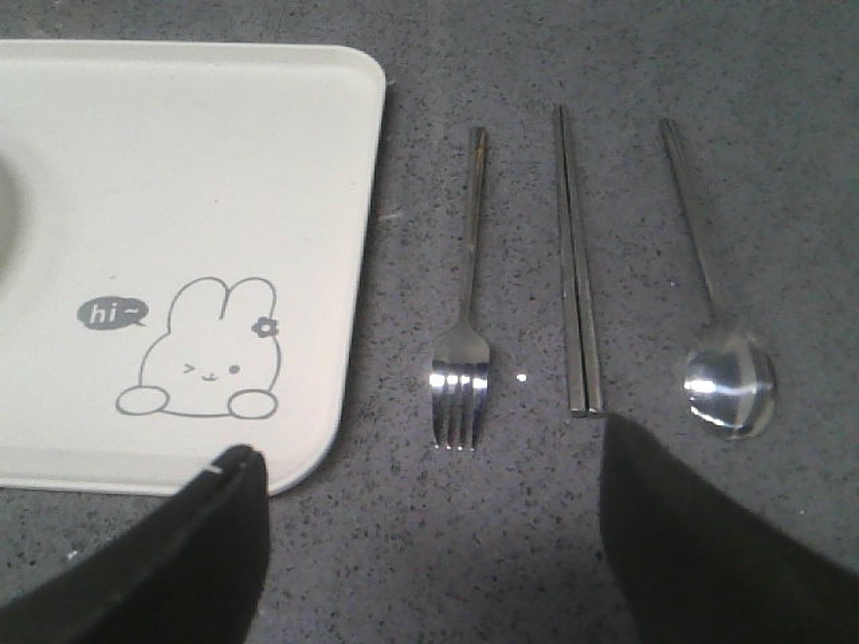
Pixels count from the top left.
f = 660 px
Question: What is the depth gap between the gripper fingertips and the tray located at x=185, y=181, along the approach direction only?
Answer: The tray is 24.9 cm ahead.

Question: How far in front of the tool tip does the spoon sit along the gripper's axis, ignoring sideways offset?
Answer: Around 15.1 cm to go.

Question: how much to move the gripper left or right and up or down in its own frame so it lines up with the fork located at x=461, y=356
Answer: Shift 1.1 cm to the right and 4.8 cm down.

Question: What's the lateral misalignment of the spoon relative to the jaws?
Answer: That's 12.2 cm to the right.

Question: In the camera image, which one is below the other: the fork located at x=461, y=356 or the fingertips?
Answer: In the camera image, the fingertips are below the fork located at x=461, y=356.

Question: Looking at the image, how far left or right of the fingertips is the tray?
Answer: Roughly 13.0 cm to the left for the tray.

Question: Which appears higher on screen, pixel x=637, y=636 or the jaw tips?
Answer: In the camera image, the jaw tips appear higher than pixel x=637, y=636.

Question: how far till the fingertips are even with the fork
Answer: Something like 15.9 cm.

